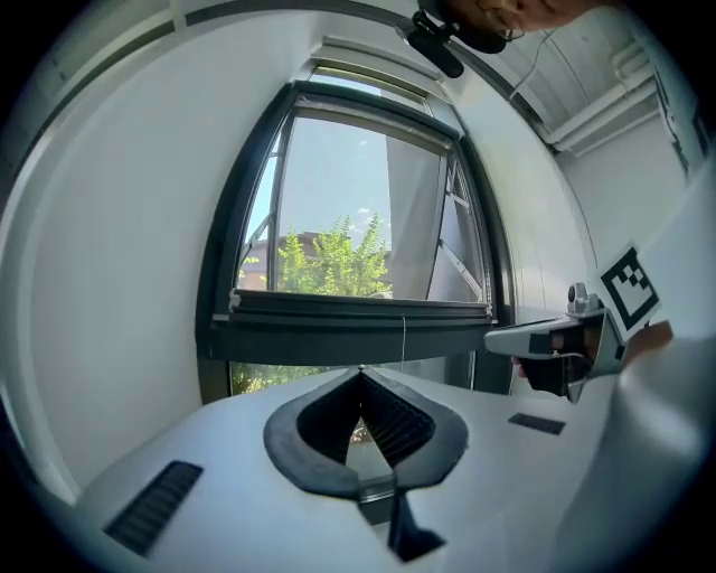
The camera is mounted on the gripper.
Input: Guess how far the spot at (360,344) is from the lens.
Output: Estimated at 31.4 cm.
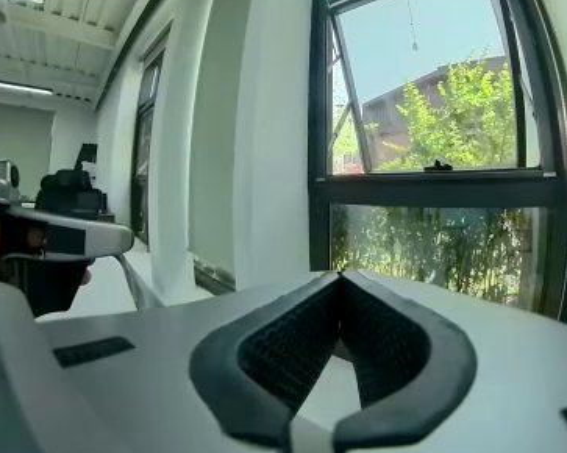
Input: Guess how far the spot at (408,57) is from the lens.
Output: Estimated at 62.0 cm.
